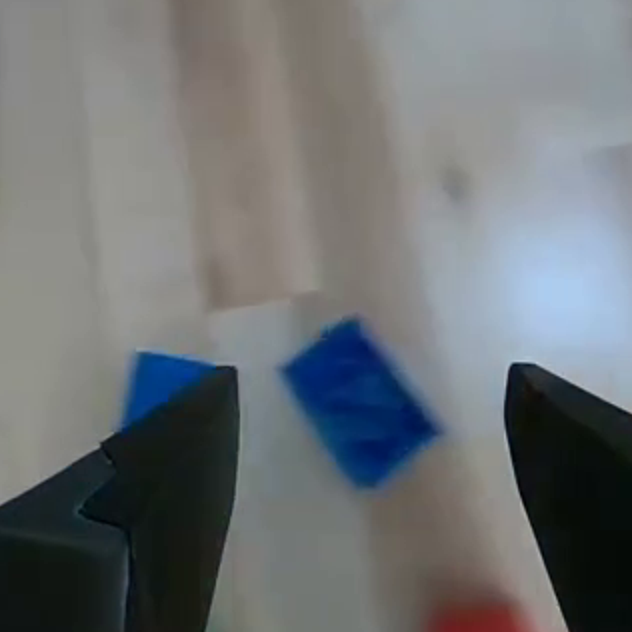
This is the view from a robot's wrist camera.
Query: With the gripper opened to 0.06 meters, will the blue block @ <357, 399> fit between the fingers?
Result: Yes
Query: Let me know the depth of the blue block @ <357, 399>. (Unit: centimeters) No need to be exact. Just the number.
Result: 21
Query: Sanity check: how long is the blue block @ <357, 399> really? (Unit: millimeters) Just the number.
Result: 49
